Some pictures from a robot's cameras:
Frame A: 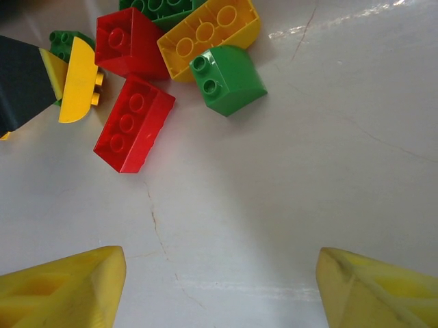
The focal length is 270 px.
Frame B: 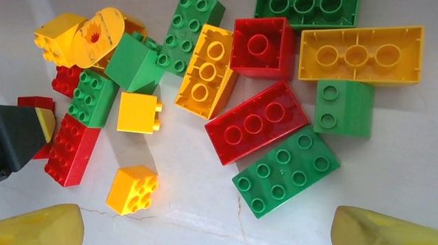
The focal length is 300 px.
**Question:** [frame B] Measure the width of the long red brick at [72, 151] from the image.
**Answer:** 37 millimetres

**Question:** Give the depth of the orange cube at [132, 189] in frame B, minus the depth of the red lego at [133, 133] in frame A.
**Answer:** 45 millimetres

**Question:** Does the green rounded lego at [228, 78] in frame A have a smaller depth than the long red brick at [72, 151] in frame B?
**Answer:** yes

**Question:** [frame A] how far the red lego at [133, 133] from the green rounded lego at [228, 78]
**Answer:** 78 millimetres

